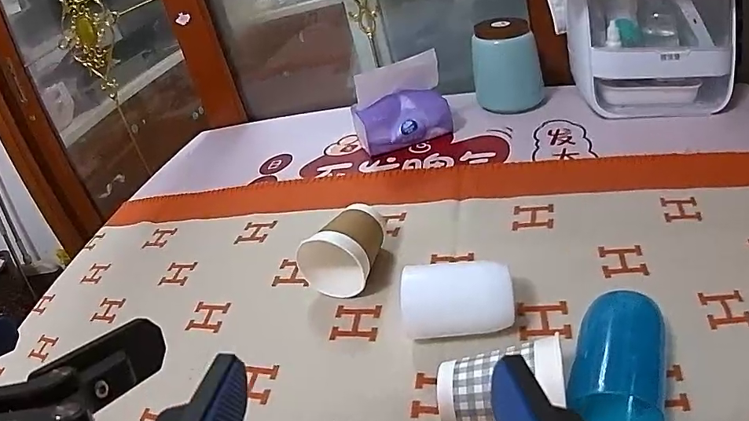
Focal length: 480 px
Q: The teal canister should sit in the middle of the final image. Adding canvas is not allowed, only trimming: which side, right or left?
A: Left.
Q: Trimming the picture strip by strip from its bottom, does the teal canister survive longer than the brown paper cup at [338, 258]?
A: Yes.
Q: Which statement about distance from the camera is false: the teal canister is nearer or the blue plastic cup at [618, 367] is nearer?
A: The teal canister is nearer.
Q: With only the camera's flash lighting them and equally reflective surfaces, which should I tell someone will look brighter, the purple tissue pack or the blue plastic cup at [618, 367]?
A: The blue plastic cup.
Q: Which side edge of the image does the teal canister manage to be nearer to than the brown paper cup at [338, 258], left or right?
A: Right.
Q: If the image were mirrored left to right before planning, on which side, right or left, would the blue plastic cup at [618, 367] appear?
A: Left.
